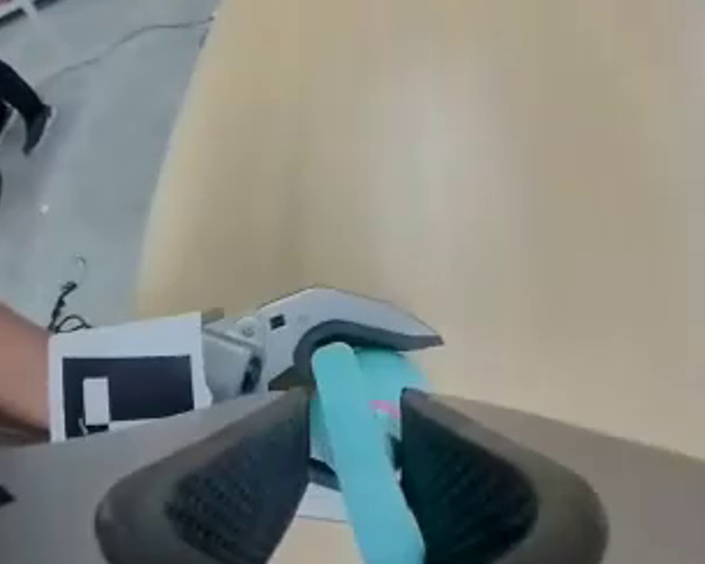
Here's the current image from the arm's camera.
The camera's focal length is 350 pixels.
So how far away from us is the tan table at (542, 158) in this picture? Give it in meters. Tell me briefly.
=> The tan table at (542, 158) lies at roughly 0.330 m from the camera.
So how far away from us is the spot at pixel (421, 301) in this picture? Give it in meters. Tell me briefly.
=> The spot at pixel (421, 301) lies at roughly 0.317 m from the camera.
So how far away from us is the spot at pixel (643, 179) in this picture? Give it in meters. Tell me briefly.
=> The spot at pixel (643, 179) lies at roughly 0.312 m from the camera.
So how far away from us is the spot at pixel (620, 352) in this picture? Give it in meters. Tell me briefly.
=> The spot at pixel (620, 352) lies at roughly 0.280 m from the camera.
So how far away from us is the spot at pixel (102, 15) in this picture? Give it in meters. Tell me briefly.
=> The spot at pixel (102, 15) lies at roughly 1.551 m from the camera.
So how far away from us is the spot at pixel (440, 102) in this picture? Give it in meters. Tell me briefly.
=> The spot at pixel (440, 102) lies at roughly 0.356 m from the camera.
